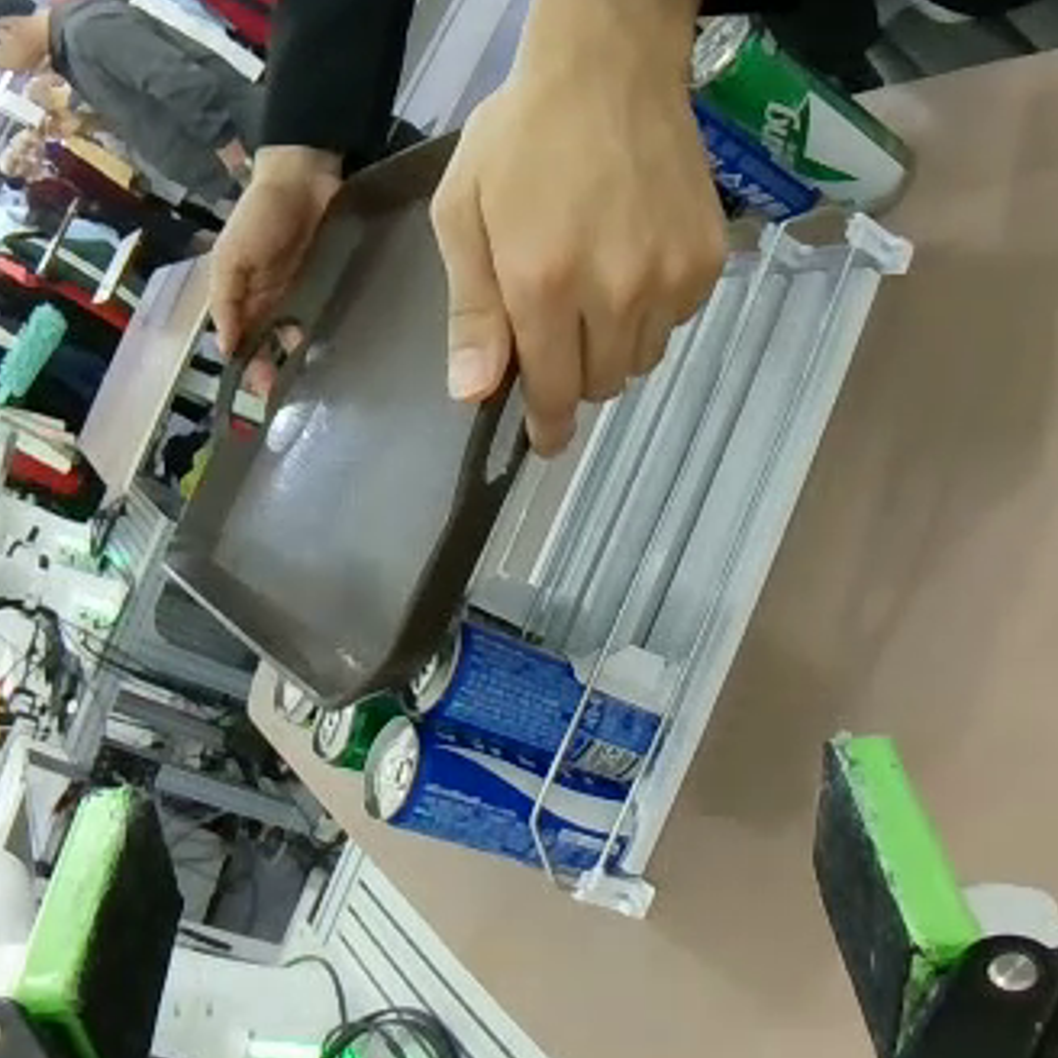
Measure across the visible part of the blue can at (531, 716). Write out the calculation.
True span: about 5.5 cm
Edge pixels: (510, 759), (560, 658)
Span in the image = sqrt((560 - 510)^2 + (759 - 658)^2) = 113 px
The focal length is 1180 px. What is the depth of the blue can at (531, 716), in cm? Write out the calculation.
Depth = focal length * true span / span in the image = 1180 * 5.5 / 113 = 57.4 cm
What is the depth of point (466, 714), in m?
0.53
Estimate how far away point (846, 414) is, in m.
0.59
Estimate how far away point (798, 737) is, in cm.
52.9
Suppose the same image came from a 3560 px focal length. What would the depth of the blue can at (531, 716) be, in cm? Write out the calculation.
Depth = focal length * true span / span in the image = 3560 * 5.5 / 113 = 173.3 cm
